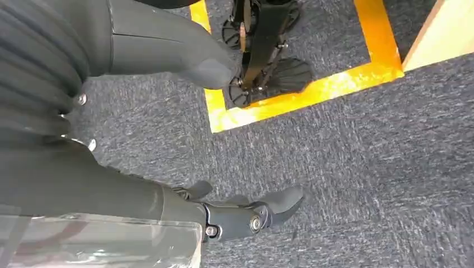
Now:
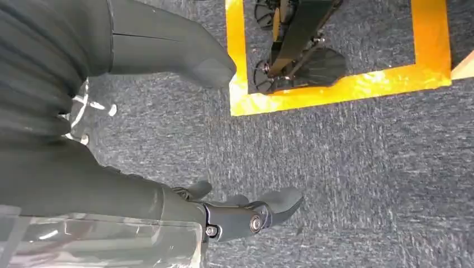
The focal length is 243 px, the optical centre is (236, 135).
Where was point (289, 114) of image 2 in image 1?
[267, 123]
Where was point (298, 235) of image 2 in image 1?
[294, 240]
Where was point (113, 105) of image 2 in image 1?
[92, 140]
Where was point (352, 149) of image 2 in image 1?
[331, 147]
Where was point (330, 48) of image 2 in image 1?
[295, 58]
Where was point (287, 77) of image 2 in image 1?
[260, 88]
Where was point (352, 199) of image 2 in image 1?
[339, 194]
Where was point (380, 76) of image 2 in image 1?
[343, 76]
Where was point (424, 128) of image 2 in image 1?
[390, 117]
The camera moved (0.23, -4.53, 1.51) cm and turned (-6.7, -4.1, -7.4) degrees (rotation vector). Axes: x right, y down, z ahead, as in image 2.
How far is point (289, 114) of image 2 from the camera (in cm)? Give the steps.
Same point in image 1: (267, 123)
Lens distortion: small
With the camera's turn undone = (267, 123) rotated by (6.7, 4.1, 7.4) degrees = (289, 99)
Parallax in y = 99 - 114 = -15 px
Pixels from centre = 99 - 135 = -36 px
Depth = (focal length · move down - pixels from centre · move ahead) / parallax = (243 · (-4.53) - (-36) · 1.51) / (-15) = (-1100.79 - (-54.36)) / (-15) = -1046.43 / (-15) = 69.8 cm
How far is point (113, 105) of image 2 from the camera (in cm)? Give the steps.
Same point in image 1: (92, 140)
Lens distortion: small
With the camera's turn undone = (92, 140) rotated by (6.7, 4.1, 7.4) degrees = (116, 95)
Parallax in y = 95 - 105 = -10 px
Pixels from centre = 95 - 135 = -40 px
Depth = (focal length · move down - pixels from centre · move ahead) / parallax = (243 · (-4.53) - (-40) · 1.51) / (-10) = (-1100.79 - (-60.4)) / (-10) = -1040.39 / (-10) = 104.0 cm
